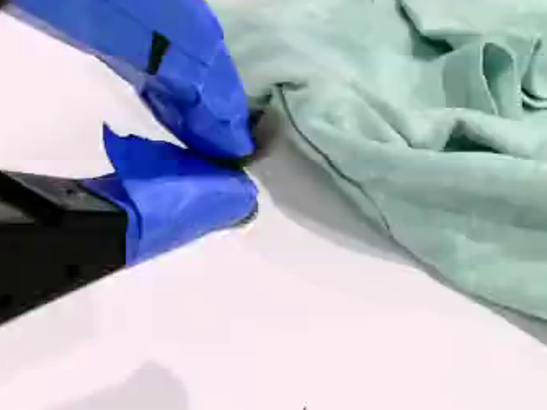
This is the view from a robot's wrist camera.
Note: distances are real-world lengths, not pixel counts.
[request] distance from the point at (441, 342) to the point at (203, 329)?
[reply] distance from the point at (441, 342) to the point at (203, 329) is roughly 53mm
[request] Where along the depth axis is the point at (123, 298), counting from the camera?
[reply] The distance from the camera to the point at (123, 298) is 163mm.
[request] What's the camera-distance offset of the point at (317, 283) beyond the point at (221, 405)?
[reply] The range offset of the point at (317, 283) beyond the point at (221, 405) is 24mm.
